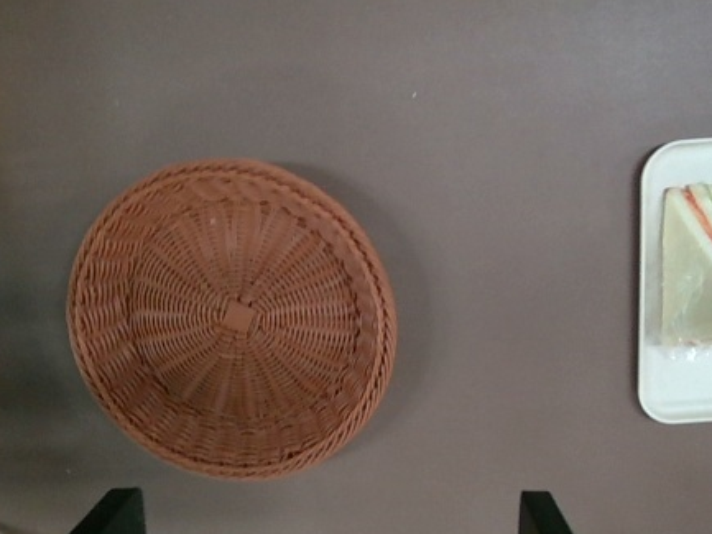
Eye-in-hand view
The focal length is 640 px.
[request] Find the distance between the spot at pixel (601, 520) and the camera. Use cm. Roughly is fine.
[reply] 63 cm.
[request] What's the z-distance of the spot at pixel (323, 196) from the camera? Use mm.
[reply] 535 mm.
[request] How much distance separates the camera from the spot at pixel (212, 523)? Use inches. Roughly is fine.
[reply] 26 in.
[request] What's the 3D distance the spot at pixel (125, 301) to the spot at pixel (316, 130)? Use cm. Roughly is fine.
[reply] 24 cm.
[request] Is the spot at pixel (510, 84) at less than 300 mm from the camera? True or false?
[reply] False.
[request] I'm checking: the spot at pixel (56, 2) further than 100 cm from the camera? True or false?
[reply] False.
